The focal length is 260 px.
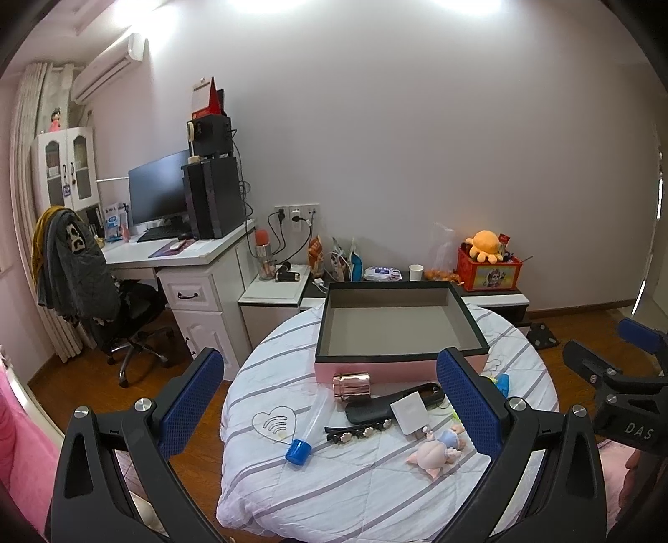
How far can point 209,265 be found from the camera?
3.133 ft

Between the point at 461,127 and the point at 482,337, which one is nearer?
the point at 482,337

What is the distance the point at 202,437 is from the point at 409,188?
1585 millimetres

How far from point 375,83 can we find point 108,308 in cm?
169.7

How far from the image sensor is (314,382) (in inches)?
15.19

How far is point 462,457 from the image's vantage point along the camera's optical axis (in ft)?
0.765

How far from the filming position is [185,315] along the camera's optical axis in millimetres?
1047

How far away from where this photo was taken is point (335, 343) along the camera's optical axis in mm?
470

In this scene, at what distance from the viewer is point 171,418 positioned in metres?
0.062

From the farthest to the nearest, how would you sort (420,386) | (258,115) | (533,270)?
1. (533,270)
2. (258,115)
3. (420,386)

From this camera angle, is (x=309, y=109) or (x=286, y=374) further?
(x=309, y=109)

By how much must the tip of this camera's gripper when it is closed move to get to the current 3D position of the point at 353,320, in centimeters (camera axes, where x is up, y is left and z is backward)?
(-6.0, -5.4, -39.7)

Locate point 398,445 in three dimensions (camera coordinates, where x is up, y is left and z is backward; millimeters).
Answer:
(-222, -92, -272)

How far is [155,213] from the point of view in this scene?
4.116 feet

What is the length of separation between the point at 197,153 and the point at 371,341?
1089 millimetres

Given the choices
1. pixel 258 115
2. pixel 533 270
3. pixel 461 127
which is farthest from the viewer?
pixel 533 270

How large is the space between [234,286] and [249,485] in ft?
3.308

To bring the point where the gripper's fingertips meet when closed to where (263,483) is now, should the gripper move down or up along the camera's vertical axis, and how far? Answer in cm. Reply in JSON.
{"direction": "down", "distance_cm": 21.8}

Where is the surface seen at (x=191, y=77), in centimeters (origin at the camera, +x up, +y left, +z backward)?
(118.3, 81.7, -103.4)

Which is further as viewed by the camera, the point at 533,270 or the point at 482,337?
the point at 533,270

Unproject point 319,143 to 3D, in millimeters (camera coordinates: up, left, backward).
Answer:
(670, 45, -1182)

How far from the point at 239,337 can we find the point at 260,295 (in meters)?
0.237

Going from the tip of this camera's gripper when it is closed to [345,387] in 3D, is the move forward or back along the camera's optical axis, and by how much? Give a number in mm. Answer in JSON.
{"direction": "forward", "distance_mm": 205}

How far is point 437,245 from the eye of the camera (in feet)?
4.139

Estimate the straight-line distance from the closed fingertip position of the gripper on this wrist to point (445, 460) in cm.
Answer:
24.7

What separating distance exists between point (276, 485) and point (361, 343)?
0.294m

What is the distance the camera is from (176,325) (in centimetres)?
165.3
